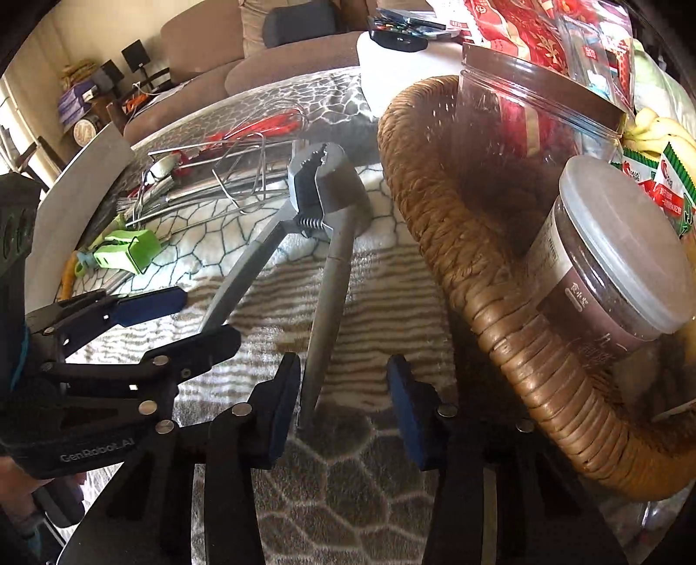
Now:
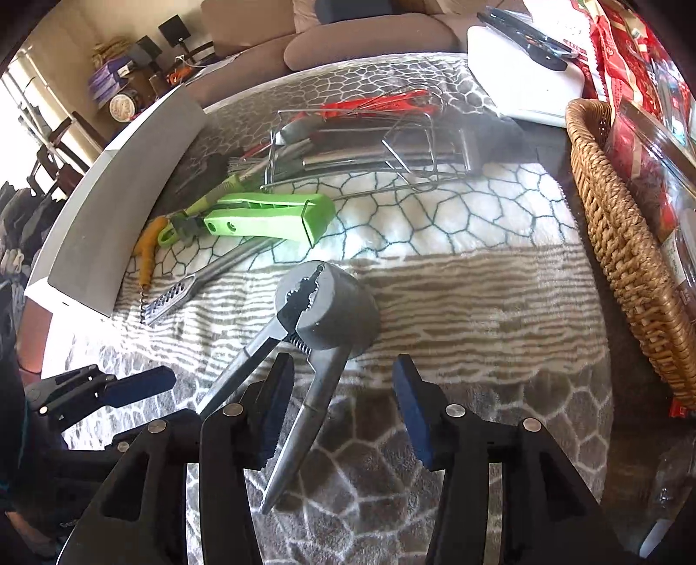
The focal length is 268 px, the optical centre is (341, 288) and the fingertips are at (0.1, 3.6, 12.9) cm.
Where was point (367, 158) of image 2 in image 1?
[212, 188]
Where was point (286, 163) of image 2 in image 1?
[155, 199]
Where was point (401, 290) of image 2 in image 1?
[198, 310]
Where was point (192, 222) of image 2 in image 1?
[90, 256]
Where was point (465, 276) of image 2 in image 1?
[255, 295]
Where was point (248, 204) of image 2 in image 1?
[115, 241]
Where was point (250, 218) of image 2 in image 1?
[112, 253]
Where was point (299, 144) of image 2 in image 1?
[163, 182]
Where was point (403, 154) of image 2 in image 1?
[244, 178]
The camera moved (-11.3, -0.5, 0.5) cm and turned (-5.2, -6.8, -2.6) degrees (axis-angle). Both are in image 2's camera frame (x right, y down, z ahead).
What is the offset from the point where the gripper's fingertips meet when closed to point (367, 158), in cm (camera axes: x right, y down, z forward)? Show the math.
Match in image 1: (212, 188)
Lens distortion: too large to triangulate
Depth ≈ 21.7 cm
Right of the camera ≈ 2.2 cm
Down from the camera ≈ -11.5 cm
From the fingertips = (right, down, depth) - fingertips = (2.2, -11.5, 21.7) - (0.1, 3.6, 12.9) = (2.1, -15.1, 8.8) cm
If I closed now, would that point be between the fingertips? no
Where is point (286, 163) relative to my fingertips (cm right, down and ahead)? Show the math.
Match in image 1: (155, 199)
Lens distortion: too large to triangulate
Depth ≈ 22.5 cm
Right of the camera ≈ -5.1 cm
Down from the camera ≈ -11.6 cm
From the fingertips = (right, down, depth) - fingertips = (-5.1, -11.6, 22.5) - (0.1, 3.6, 12.9) = (-5.2, -15.2, 9.6) cm
If I closed now, would that point be between the fingertips? no
